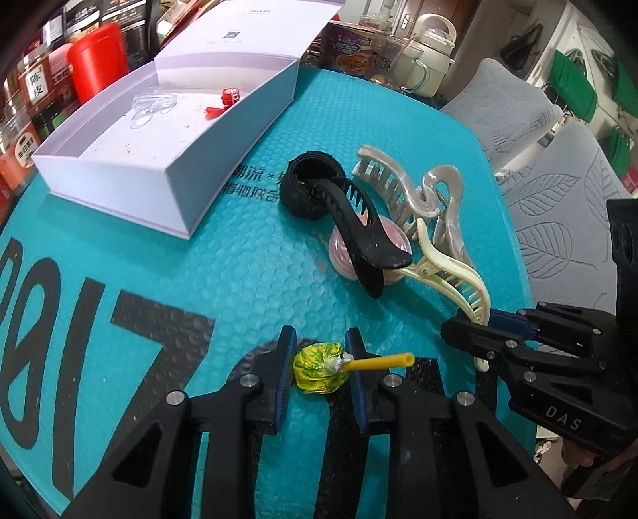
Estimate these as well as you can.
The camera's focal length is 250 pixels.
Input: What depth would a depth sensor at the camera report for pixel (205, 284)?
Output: 13.3 centimetres
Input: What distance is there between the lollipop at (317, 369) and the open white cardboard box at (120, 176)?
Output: 15.2 centimetres
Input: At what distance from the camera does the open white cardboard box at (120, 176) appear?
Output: 10.1 centimetres
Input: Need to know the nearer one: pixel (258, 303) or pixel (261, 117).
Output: pixel (258, 303)
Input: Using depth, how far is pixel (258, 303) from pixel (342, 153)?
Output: 15.7 centimetres
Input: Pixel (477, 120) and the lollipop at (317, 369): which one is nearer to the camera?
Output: the lollipop at (317, 369)
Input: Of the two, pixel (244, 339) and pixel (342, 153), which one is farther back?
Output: pixel (342, 153)
